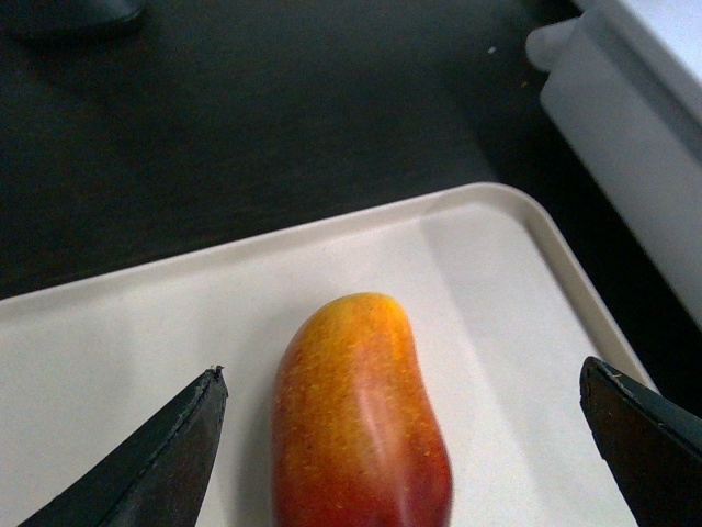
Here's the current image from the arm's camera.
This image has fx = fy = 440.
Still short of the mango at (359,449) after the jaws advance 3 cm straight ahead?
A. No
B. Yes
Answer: A
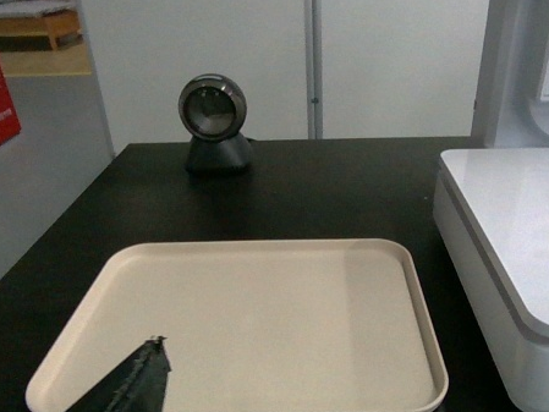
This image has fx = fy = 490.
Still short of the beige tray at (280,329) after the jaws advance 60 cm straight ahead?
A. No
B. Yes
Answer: A
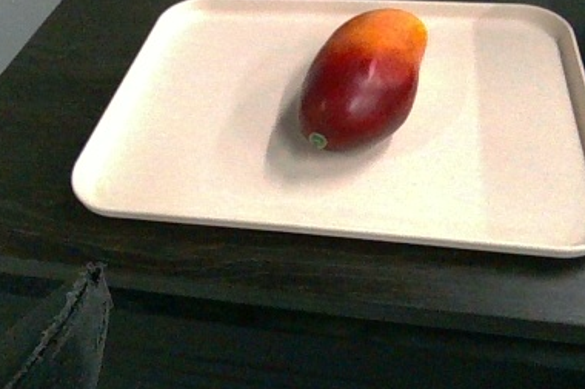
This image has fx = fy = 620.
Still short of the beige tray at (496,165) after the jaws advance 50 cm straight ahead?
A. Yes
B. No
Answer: B
